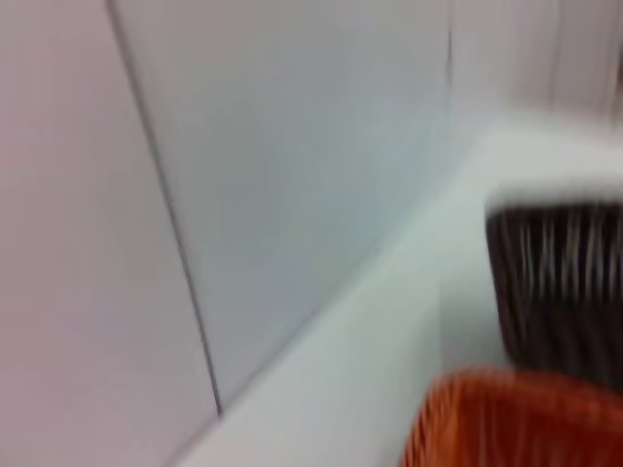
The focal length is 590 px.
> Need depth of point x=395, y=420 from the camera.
46.0 cm
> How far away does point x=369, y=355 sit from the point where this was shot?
51.3 cm
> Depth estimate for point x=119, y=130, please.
30.9 cm
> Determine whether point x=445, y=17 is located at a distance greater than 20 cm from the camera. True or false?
True
